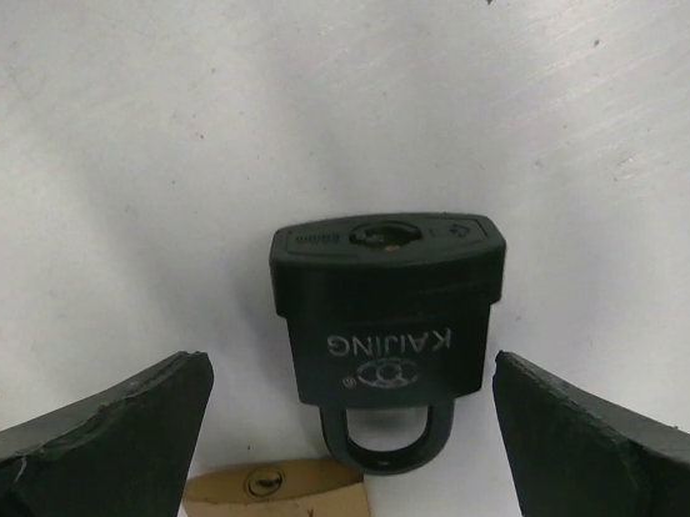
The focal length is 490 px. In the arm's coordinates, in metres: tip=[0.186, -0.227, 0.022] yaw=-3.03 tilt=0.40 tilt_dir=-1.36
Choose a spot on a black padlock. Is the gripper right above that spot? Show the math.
Black padlock: at (385, 296)
Going straight down, the gripper lands at: (348, 363)
Gap right in the image ≈ 0.010 m
Gap up in the image ≈ 0.034 m
Image right, in the arm's axes = (cos(yaw), sin(yaw)) = (cos(-3.03), sin(-3.03)) = (-0.994, -0.111)
Image up, in the arm's axes = (-sin(yaw), cos(yaw)) = (0.111, -0.994)
Move = gap right · image right + gap up · image up = 0.010 · (-0.994, -0.111) + 0.034 · (0.111, -0.994) = (-0.006, -0.035) m
Target = tip + move = (0.186, -0.227) + (-0.006, -0.035) = (0.180, -0.262) m
Length of the move = √((-0.006)² + (-0.035)²) = 0.036 m
Lined up (within 0.02 m)? 0.036 ≥ 0.02, so no
